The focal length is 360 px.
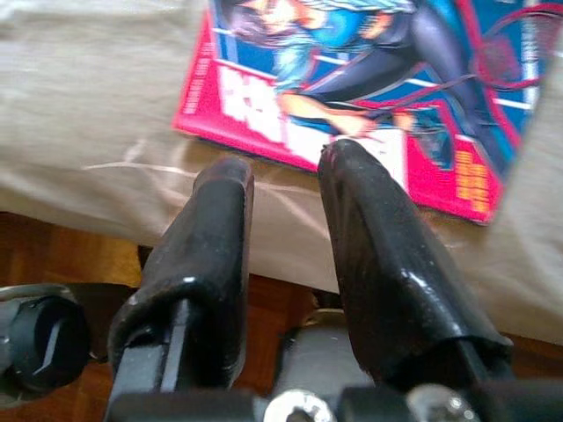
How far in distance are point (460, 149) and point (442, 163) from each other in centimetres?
1.3

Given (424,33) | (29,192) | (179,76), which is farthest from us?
(29,192)

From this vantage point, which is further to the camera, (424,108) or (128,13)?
(128,13)

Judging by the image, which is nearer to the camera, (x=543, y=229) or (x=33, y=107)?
(x=543, y=229)

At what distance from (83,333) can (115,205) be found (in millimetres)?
151

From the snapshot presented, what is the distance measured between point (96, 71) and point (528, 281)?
323 mm

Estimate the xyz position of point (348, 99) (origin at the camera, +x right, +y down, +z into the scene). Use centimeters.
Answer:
(4.5, -6.8, 21.9)

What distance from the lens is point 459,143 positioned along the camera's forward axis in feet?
0.70

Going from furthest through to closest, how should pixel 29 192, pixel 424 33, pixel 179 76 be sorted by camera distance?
1. pixel 29 192
2. pixel 179 76
3. pixel 424 33

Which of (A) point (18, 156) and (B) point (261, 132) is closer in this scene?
(B) point (261, 132)

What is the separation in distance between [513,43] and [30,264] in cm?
101.1

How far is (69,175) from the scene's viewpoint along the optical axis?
26.0 cm

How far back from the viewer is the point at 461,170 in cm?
21.3

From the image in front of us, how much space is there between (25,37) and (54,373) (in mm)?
268

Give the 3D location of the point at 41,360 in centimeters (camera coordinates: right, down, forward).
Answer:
(-19.6, 12.6, 29.3)

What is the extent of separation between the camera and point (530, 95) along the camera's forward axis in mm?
207

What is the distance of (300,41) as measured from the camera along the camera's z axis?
0.22 meters

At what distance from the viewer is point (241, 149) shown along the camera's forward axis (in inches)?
8.99

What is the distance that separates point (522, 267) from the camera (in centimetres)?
22.0

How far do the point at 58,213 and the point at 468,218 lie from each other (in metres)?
0.30

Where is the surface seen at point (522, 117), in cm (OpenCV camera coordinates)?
(14.7, -5.5, 20.7)

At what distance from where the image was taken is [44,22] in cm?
24.9

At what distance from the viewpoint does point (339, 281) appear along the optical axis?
9.2 centimetres
